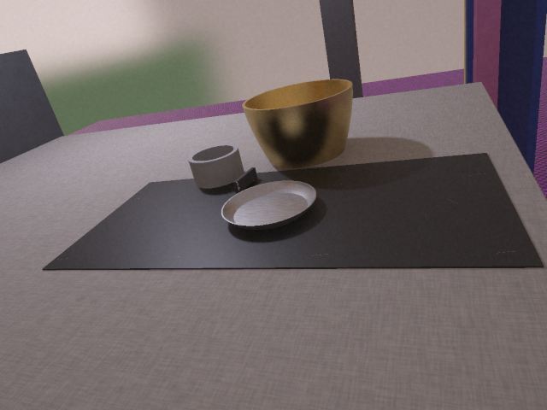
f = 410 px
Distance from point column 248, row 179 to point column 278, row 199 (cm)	9.8
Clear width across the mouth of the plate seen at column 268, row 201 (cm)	13.2
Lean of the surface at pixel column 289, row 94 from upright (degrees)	7
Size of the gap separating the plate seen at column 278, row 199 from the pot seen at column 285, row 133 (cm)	8.0
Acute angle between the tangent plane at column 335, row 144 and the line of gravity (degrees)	18
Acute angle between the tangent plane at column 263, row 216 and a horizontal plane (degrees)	0
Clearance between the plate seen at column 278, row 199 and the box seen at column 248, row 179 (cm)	3.2
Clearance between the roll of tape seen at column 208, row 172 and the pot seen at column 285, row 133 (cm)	3.6
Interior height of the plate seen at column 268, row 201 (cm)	1.4
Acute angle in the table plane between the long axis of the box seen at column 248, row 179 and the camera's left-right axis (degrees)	62
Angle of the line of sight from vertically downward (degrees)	65
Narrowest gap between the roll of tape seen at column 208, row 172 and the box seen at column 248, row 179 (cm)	2.9
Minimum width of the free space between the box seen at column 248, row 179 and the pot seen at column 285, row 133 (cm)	4.2
